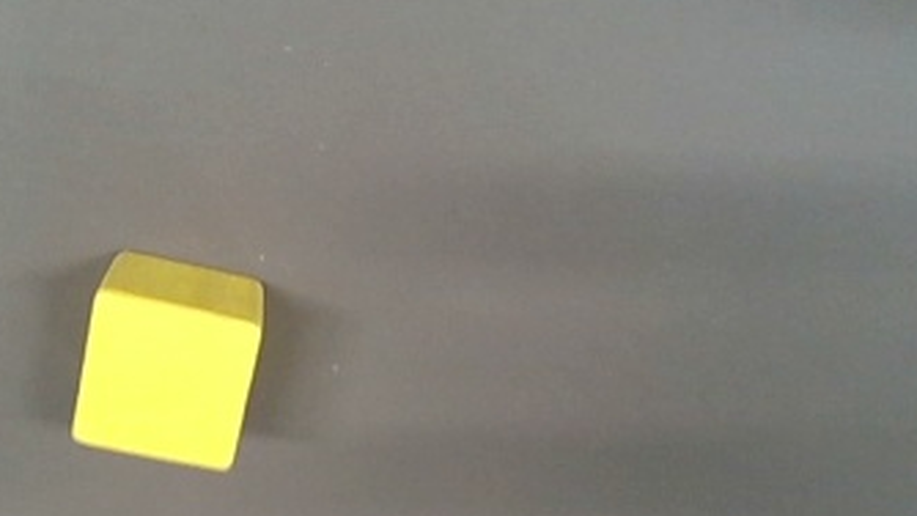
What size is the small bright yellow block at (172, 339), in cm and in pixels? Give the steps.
Actual span ≈ 6.3 cm
Opposite edges: (149, 458), (188, 264)
Span in pixels = √((188 - 149)² + (458 - 264)²) = 198 px
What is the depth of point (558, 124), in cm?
34.2
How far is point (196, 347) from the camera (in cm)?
31.0
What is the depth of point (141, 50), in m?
0.326
